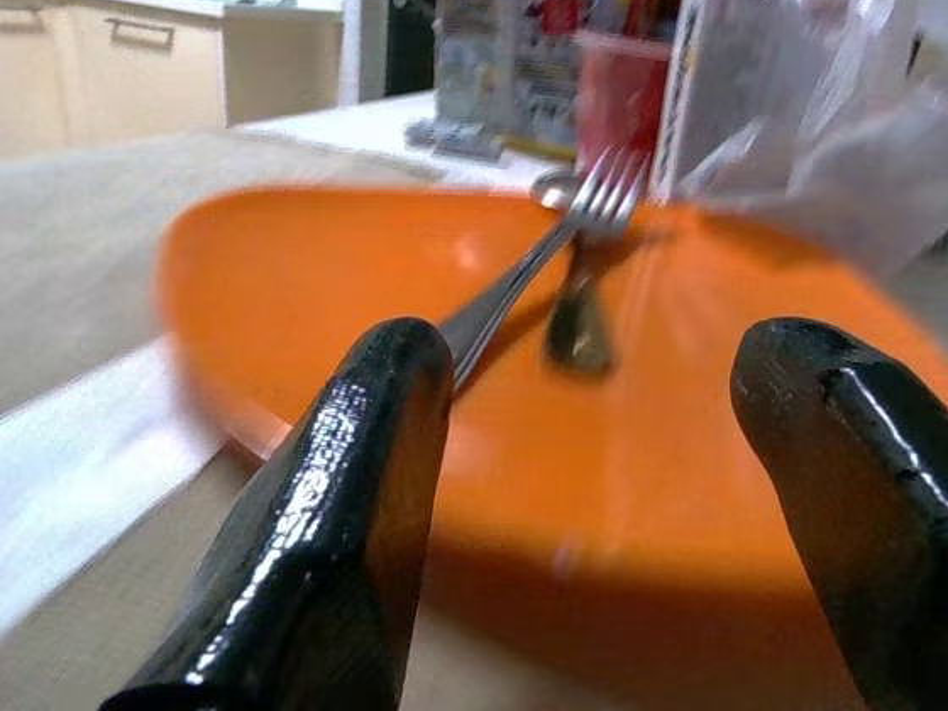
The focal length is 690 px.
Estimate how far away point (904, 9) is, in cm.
24.6
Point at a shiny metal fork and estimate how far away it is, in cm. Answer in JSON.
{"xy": [603, 203], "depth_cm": 29.6}
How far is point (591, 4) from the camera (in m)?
0.436
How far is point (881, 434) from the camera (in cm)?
6.8
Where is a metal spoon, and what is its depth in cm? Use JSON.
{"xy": [578, 337], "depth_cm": 20.5}
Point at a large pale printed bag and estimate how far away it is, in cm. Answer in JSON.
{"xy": [870, 139], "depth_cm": 26.2}
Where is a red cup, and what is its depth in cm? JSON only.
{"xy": [622, 75], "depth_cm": 36.4}
